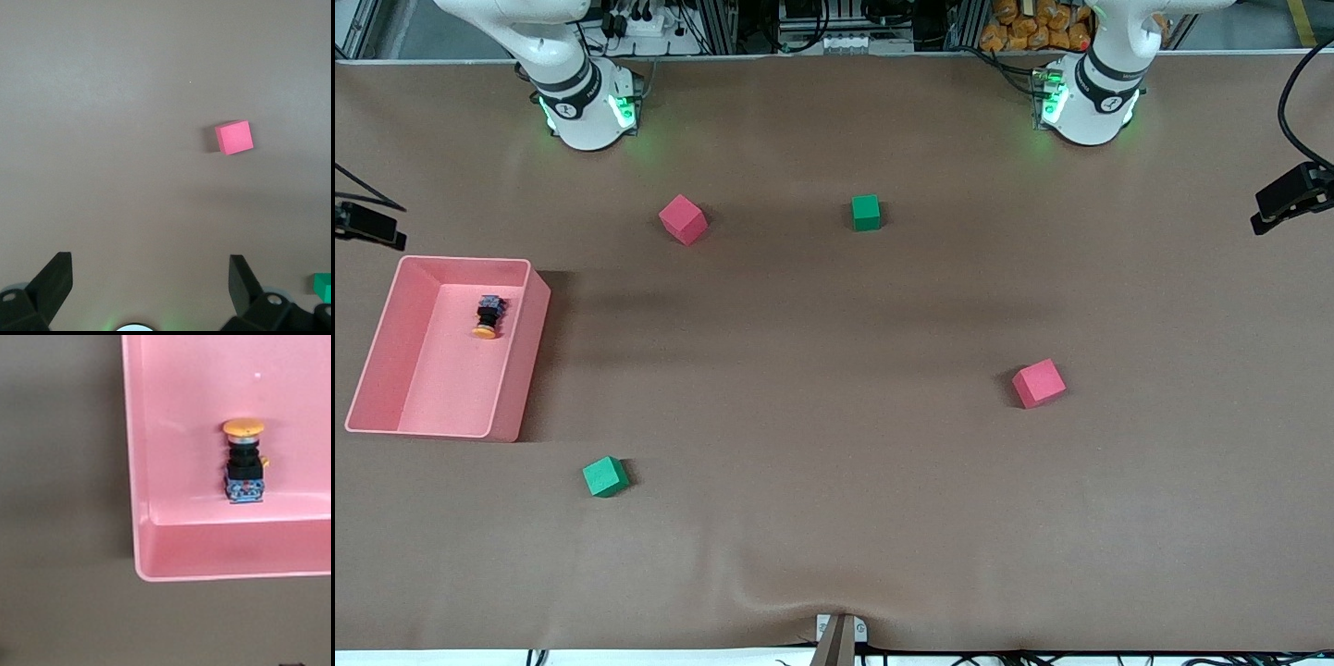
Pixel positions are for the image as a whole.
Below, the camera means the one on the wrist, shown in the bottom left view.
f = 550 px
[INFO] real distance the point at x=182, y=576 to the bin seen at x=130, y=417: 15.0 cm.
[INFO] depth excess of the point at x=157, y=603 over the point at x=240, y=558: 9.4 cm.
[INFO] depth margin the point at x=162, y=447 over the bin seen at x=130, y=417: 11.2 cm.
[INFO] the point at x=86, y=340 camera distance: 50.6 cm.
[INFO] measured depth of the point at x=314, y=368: 51.6 cm.
